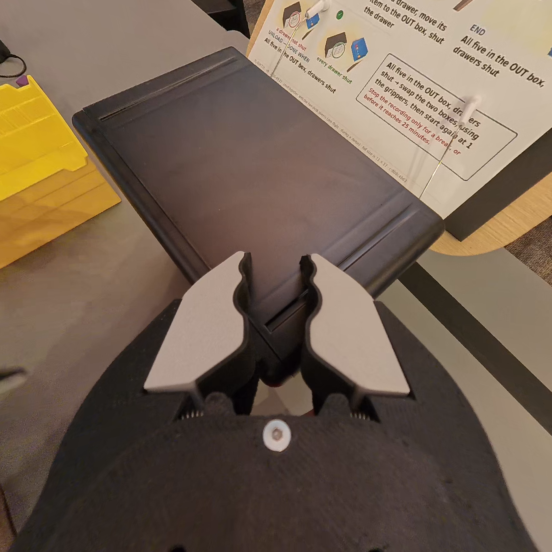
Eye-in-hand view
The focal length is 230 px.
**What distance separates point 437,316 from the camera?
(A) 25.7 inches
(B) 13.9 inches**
B

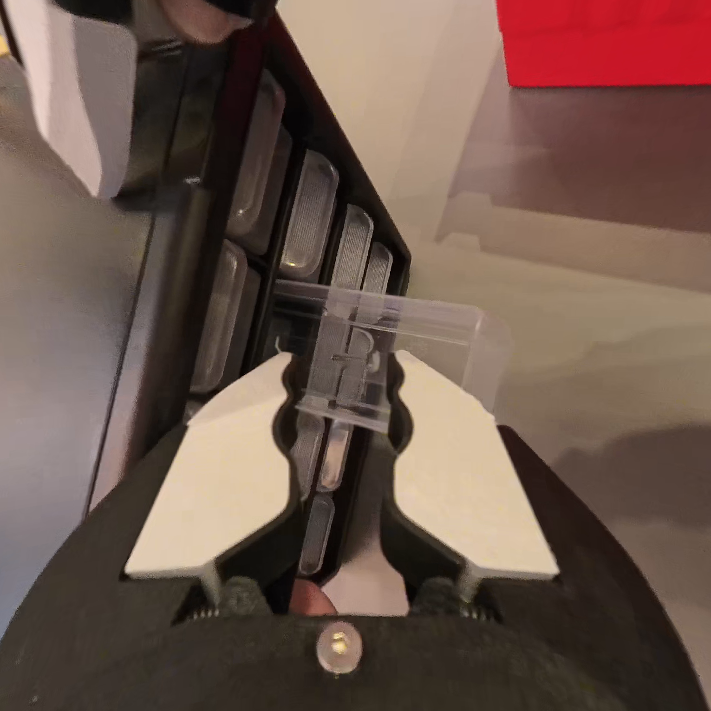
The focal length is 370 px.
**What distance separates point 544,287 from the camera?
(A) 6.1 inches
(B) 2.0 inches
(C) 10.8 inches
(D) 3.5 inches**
C

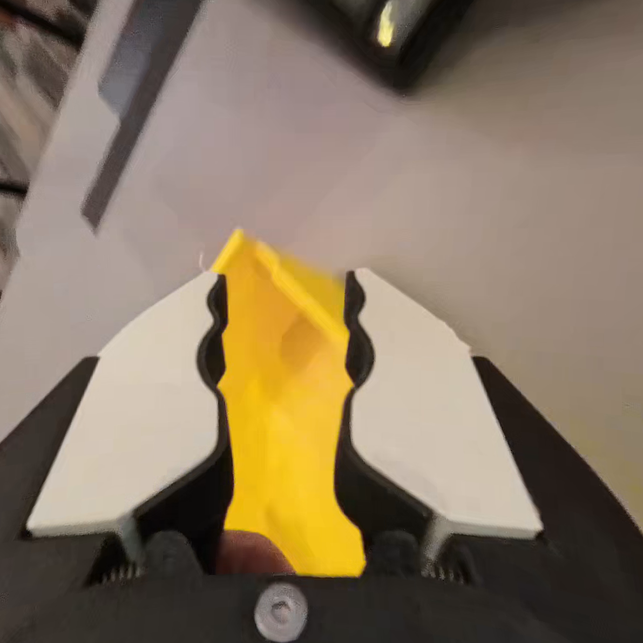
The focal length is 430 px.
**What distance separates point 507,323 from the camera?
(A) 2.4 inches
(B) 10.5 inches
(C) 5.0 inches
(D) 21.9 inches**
B

